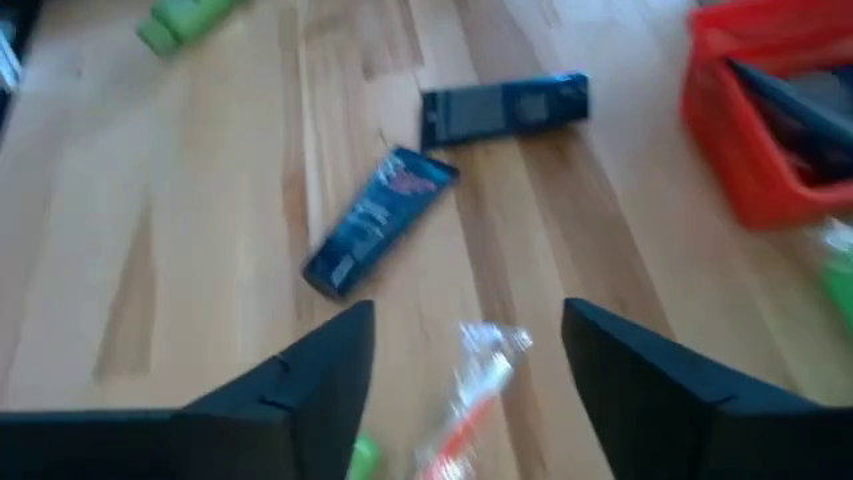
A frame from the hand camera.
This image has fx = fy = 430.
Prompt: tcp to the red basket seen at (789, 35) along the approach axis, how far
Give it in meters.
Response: approx. 0.162 meters

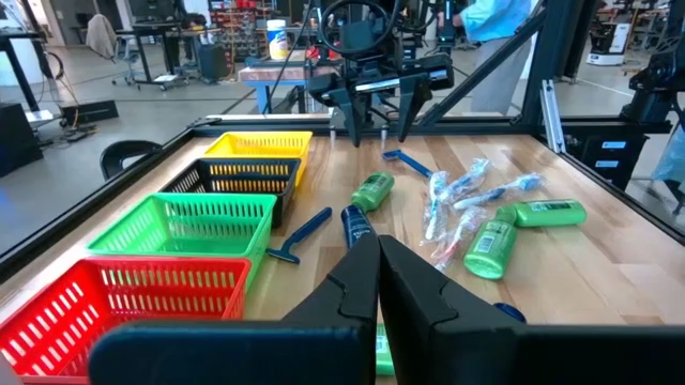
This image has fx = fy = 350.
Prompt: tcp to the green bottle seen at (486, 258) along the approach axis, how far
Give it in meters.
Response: approx. 0.198 meters

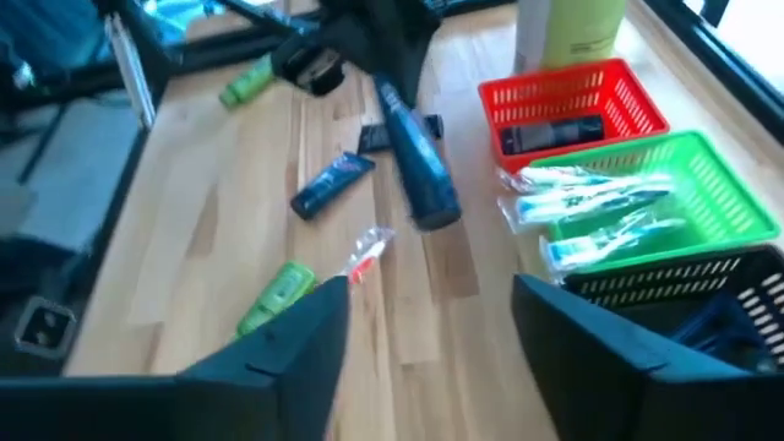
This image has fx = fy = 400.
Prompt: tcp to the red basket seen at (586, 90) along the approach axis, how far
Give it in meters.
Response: approx. 0.357 meters

